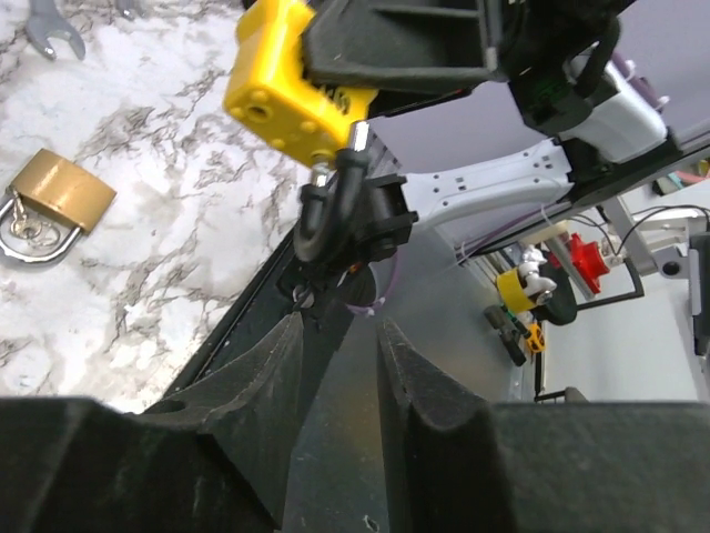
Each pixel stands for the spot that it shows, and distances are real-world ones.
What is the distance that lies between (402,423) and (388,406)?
0.084ft

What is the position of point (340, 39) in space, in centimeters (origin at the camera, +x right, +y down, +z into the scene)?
(-0.5, -7.0, 13.0)

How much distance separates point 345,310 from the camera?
0.58 metres

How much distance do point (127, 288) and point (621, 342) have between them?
2.70 metres

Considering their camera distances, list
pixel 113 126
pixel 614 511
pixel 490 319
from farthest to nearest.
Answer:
pixel 490 319 > pixel 113 126 > pixel 614 511

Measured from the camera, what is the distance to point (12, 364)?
31.3 centimetres

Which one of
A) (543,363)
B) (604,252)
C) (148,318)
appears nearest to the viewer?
(148,318)

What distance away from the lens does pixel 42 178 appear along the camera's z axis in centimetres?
35.5

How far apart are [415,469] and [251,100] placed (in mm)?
108

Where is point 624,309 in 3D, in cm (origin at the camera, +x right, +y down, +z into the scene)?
(159.4, 22.4, 258.0)

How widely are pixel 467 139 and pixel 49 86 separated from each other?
0.59 m

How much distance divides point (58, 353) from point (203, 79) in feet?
1.23

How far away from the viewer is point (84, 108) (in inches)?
16.61

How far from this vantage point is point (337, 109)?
0.448ft

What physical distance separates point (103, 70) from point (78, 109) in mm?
64

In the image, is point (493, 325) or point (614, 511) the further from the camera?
point (493, 325)

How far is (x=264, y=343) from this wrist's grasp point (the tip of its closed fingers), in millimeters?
39

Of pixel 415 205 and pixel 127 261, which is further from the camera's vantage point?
pixel 415 205

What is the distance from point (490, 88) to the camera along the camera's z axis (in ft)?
2.23

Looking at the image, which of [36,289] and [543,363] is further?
[543,363]

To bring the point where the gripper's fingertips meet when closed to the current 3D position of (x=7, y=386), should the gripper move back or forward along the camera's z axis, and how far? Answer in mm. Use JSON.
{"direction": "forward", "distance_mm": 158}

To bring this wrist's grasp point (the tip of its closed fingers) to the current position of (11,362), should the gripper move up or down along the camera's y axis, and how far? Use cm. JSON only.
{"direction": "down", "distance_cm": 4.7}

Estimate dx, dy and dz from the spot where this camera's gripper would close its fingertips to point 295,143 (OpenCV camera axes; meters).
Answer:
(-0.014, -0.060, -0.008)

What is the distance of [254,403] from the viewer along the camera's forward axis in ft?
0.25

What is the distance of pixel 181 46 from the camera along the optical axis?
1.772ft

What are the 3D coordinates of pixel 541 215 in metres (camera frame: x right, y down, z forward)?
(0.316, -0.096, 0.745)

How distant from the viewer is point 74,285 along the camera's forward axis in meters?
0.36
